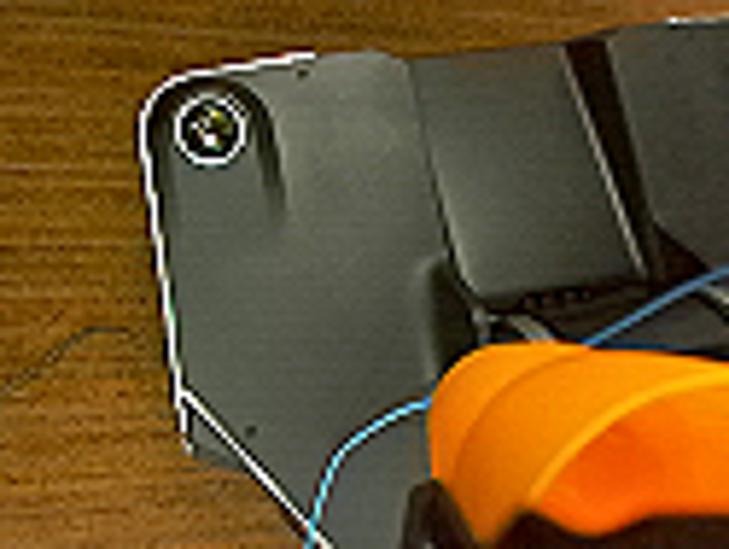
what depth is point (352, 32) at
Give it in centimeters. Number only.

68

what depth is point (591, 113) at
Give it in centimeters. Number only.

51

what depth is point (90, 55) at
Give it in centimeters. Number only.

66

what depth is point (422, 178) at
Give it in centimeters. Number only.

44

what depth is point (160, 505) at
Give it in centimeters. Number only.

66

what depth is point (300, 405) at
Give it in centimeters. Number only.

40

